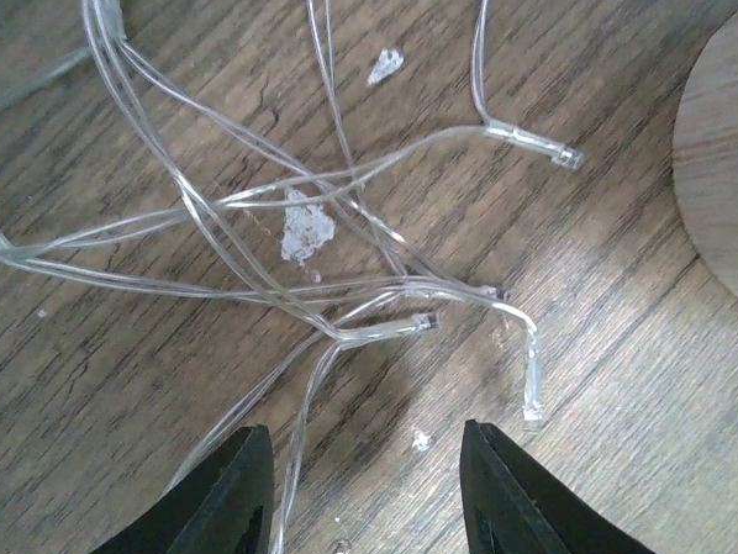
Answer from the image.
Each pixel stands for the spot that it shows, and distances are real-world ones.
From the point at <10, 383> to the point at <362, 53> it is 0.107 metres.
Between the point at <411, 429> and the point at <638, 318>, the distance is 0.067 metres.
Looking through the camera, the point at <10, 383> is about 0.102 metres away.
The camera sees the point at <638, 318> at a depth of 0.127 metres.
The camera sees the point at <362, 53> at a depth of 0.112 metres.
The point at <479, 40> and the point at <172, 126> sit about 0.075 metres from each other.
